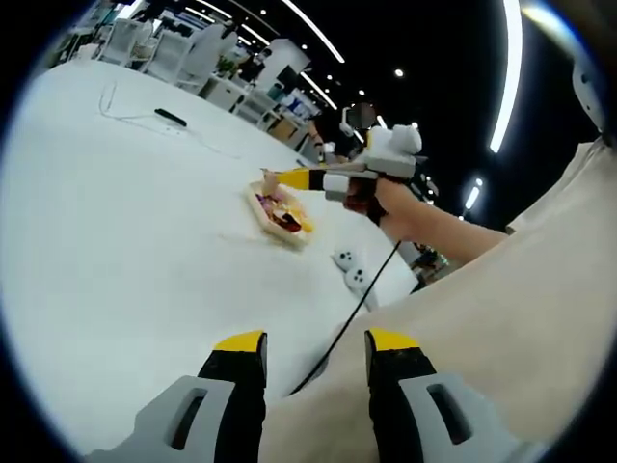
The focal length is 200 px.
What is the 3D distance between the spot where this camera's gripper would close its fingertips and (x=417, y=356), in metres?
0.073

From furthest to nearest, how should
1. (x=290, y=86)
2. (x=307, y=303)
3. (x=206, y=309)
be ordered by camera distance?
1. (x=290, y=86)
2. (x=307, y=303)
3. (x=206, y=309)

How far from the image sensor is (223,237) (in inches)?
12.35

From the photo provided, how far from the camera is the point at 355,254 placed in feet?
1.917

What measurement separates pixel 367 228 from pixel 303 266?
970 millimetres

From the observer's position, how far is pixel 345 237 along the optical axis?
2.610ft

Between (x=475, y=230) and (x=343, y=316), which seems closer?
(x=475, y=230)

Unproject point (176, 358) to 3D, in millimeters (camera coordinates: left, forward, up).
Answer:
(133, 141, -120)

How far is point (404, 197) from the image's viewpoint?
260mm

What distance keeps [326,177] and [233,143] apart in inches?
20.79

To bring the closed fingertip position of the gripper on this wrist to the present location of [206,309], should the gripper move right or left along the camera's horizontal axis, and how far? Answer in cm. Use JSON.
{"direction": "left", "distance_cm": 12.3}

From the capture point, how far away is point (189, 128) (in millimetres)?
466

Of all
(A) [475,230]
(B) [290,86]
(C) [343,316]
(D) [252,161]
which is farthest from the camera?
(B) [290,86]

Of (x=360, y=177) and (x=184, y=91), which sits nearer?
(x=360, y=177)

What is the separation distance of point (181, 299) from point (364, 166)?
284mm

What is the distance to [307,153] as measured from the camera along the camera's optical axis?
151.1 cm

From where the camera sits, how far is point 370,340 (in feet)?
0.301

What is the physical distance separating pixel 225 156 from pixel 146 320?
49.2 centimetres

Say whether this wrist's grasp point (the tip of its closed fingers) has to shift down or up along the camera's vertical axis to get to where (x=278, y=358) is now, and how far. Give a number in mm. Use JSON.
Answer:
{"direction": "down", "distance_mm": 109}

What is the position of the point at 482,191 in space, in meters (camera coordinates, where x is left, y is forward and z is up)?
(-3.397, 2.960, 0.889)

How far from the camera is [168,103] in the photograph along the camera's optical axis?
0.460 meters

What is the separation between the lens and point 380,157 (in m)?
0.243

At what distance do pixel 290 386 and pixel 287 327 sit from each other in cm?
9.3

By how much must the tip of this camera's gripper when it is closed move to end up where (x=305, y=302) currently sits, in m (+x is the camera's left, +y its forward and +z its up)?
(0.010, 0.232, -0.069)

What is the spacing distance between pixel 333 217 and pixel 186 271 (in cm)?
70.0

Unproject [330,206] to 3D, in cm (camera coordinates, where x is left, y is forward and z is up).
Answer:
(-8.4, 95.4, 13.7)

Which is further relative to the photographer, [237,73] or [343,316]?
[237,73]
